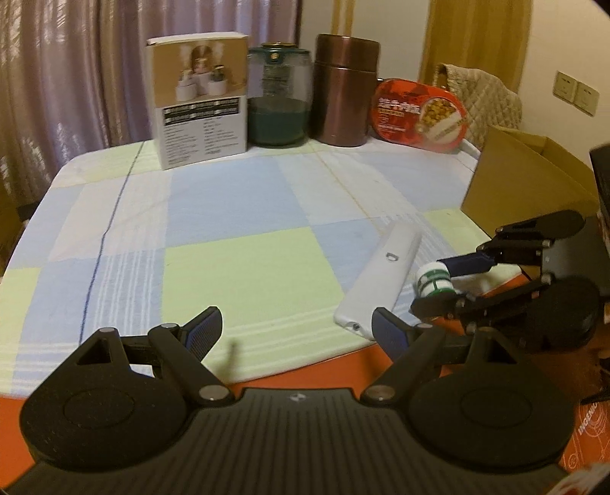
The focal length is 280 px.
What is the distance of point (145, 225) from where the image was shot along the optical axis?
272 millimetres

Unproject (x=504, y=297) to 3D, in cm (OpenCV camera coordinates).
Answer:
(13.0, 3.4, 14.4)

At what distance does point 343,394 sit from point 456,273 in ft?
0.644

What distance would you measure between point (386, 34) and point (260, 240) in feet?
2.292

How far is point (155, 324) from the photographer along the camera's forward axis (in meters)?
0.190

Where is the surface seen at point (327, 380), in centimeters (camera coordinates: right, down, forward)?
(1.9, 9.1, 17.3)

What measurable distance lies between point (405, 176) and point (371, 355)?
11.83 inches

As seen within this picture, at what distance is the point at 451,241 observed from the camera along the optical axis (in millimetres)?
294

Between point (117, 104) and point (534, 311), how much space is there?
134.0cm

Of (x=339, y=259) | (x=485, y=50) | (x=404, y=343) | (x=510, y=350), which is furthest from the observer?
(x=485, y=50)

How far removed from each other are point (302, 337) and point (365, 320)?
0.048 m

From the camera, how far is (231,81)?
0.332m

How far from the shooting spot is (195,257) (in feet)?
0.805

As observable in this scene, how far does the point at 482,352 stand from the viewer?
2.78 inches

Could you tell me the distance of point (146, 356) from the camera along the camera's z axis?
87 mm

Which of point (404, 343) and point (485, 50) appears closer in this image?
point (404, 343)

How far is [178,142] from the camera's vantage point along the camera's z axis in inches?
13.68

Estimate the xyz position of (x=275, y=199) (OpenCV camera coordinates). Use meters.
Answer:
(-0.027, -0.050, 0.324)

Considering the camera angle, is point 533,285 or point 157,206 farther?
point 157,206

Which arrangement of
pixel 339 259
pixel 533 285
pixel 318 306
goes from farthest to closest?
pixel 339 259 → pixel 318 306 → pixel 533 285

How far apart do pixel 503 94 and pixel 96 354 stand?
37.30 inches

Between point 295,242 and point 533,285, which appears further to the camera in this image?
point 295,242

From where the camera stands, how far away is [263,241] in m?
0.269
